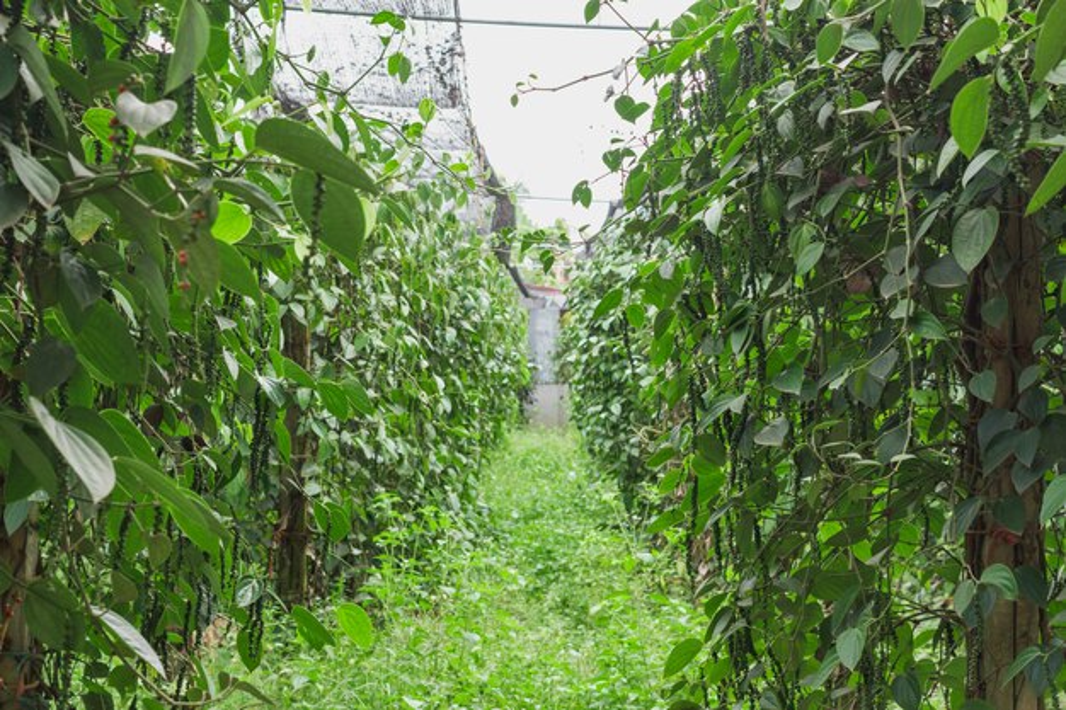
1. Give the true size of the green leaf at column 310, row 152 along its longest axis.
14 cm
